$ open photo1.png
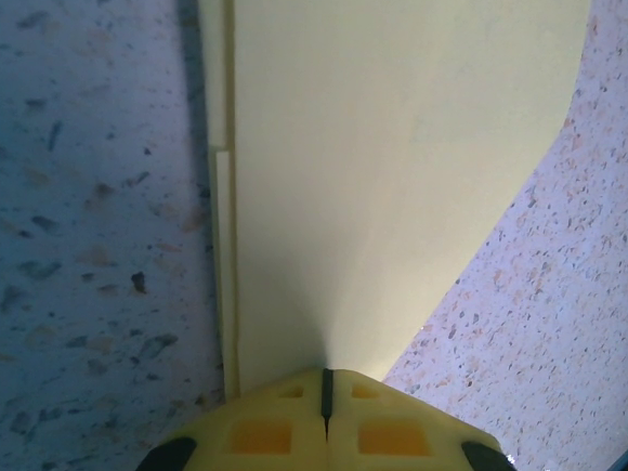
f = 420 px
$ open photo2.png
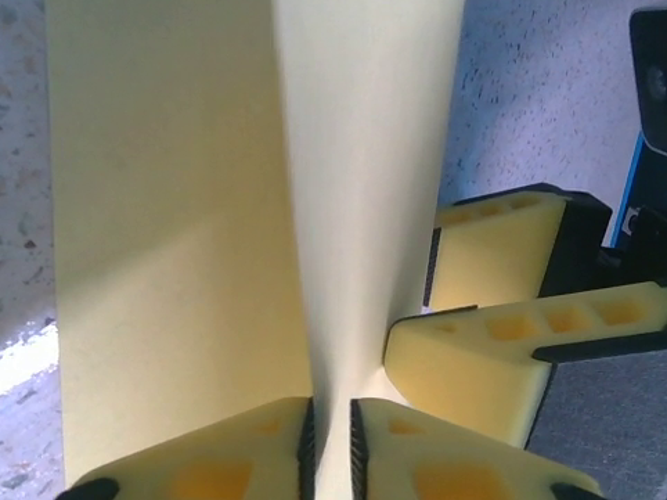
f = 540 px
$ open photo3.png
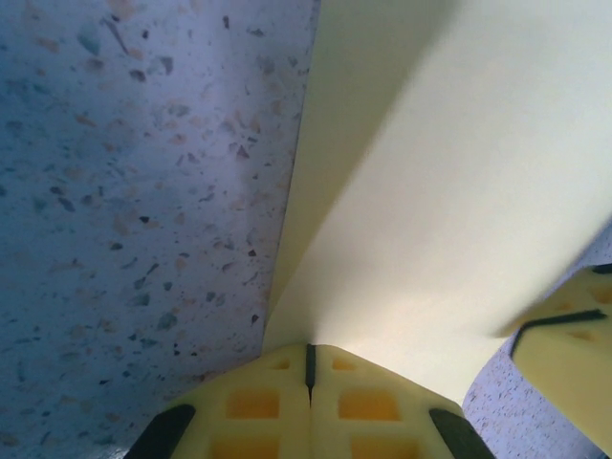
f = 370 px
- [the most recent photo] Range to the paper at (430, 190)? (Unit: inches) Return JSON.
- {"answer_in": 3.6}
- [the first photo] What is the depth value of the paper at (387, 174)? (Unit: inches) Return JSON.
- {"answer_in": 3.3}
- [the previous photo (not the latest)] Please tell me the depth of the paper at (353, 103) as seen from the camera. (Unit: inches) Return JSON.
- {"answer_in": 5.1}
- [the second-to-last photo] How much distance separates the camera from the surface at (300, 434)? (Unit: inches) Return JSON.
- {"answer_in": 3.0}
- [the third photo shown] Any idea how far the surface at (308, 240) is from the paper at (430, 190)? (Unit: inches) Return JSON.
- {"answer_in": 1.3}
